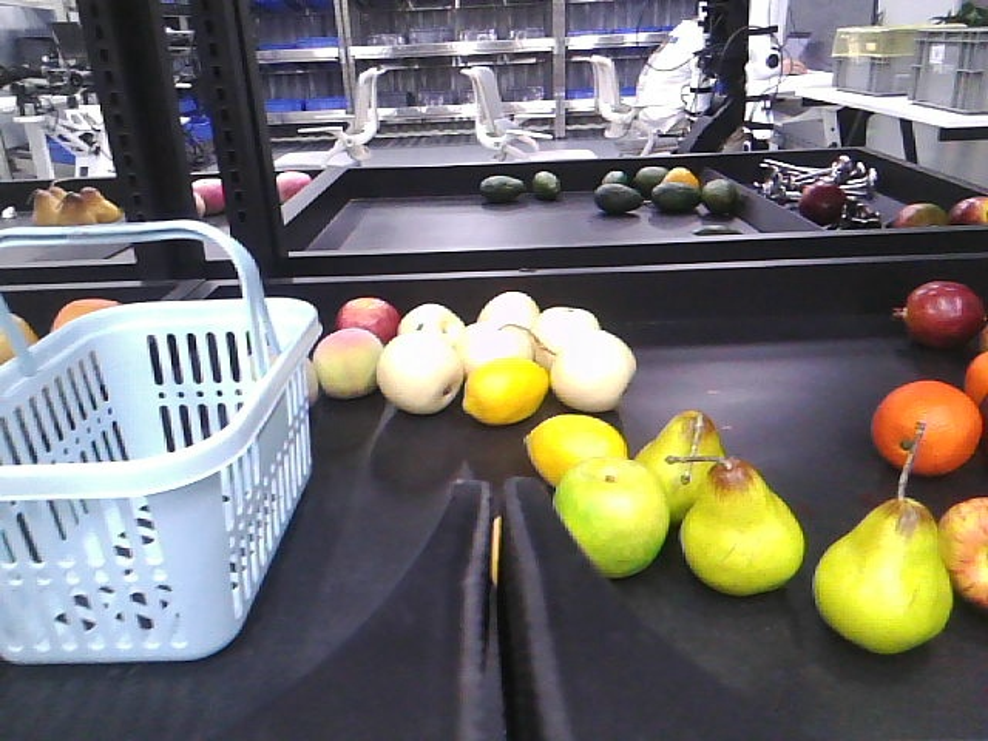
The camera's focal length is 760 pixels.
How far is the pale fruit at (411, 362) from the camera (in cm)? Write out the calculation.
Actual size ≈ 8.4 cm
Opposite edges: (392, 339), (446, 404)
Size in the image = √((446 − 392)² + (404 − 339)²) = 85 px
Depth = focal length × actual size / size in the image = 760 × 8.4 / 85 = 75.1 cm
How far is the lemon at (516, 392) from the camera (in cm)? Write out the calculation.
Actual size ≈ 7.8 cm
Opposite edges: (465, 385), (544, 397)
Size in the image = √((544 − 465)² + (397 − 385)²) = 80 px
Depth = focal length × actual size / size in the image = 760 × 7.8 / 80 = 74.1 cm
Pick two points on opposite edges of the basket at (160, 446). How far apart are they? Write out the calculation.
Actual size ≈ 26.1 cm
Opposite edges: (160, 223), (160, 659)
Size in the image = 659 − 223 = 436 px
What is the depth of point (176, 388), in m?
0.658
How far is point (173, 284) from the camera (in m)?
0.994
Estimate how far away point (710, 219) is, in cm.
143.5
